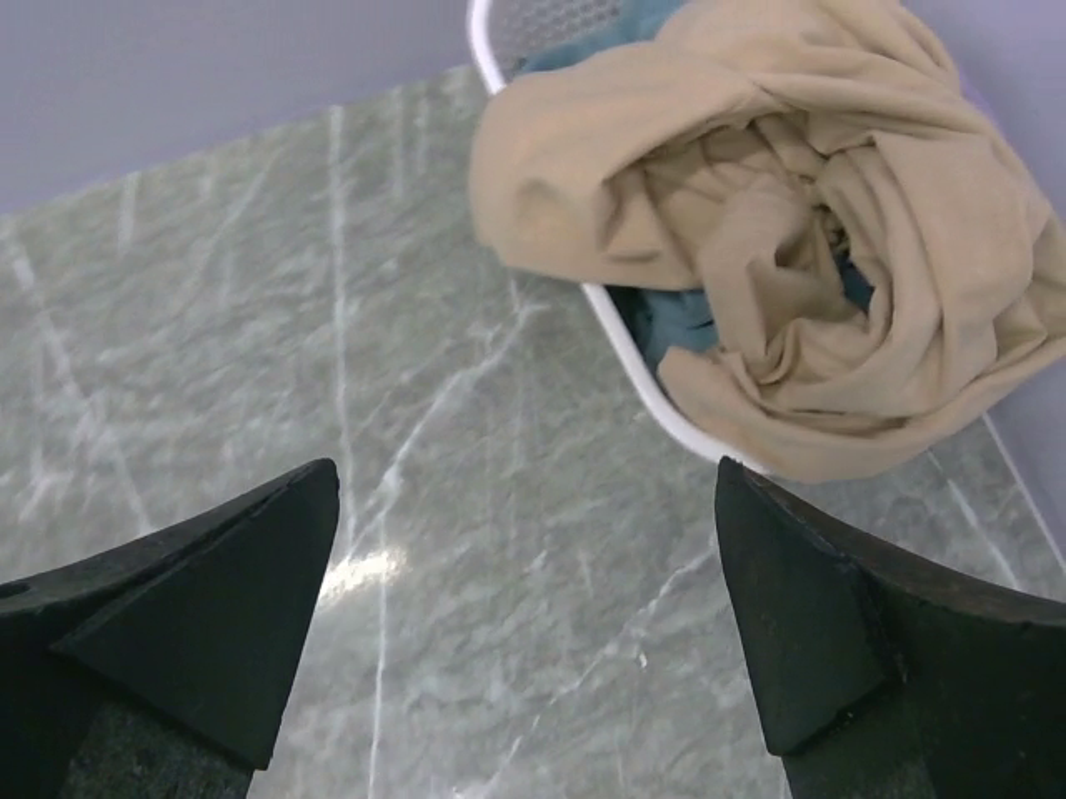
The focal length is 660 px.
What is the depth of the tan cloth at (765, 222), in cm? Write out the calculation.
True span ≈ 21.6 cm
Edges: (644, 44), (921, 450)
Span in the image = √((921 - 644)² + (450 - 44)²) = 491 px
Depth = focal length × true span / span in the image = 660 × 21.6 / 491 = 29.0 cm
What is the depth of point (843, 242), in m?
0.306
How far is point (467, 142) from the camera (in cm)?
46.0
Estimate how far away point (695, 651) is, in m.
0.386
